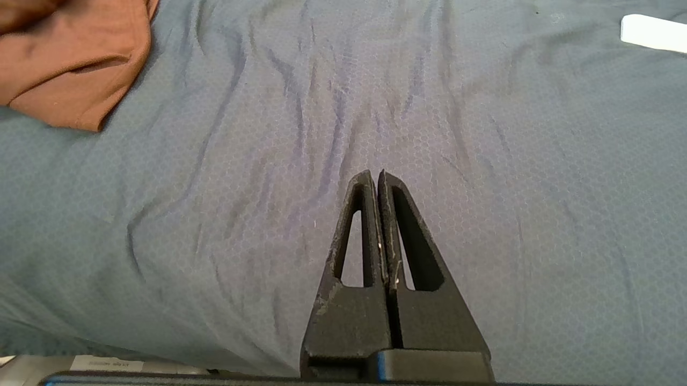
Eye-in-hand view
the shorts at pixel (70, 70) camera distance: 325 millimeters
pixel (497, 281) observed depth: 248 millimeters
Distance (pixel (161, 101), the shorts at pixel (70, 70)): 90 millimeters
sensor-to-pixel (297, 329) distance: 286 millimeters
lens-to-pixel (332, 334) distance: 72 millimeters
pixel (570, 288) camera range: 251 millimeters
